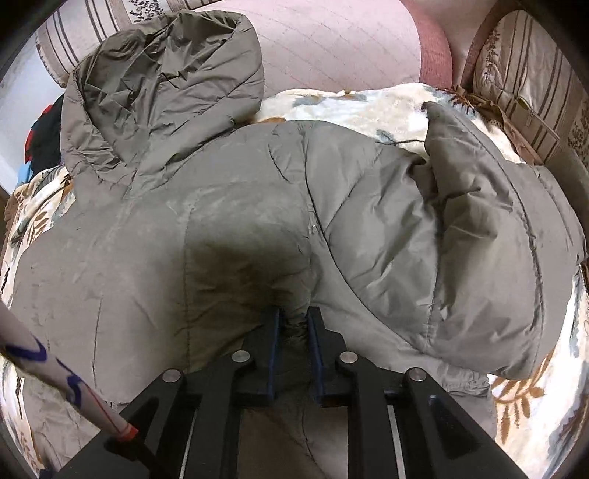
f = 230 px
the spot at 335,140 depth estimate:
15.9 cm
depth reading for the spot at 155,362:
9.5 cm
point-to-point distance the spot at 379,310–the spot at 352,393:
5.3 cm
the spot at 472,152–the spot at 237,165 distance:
16.5 cm
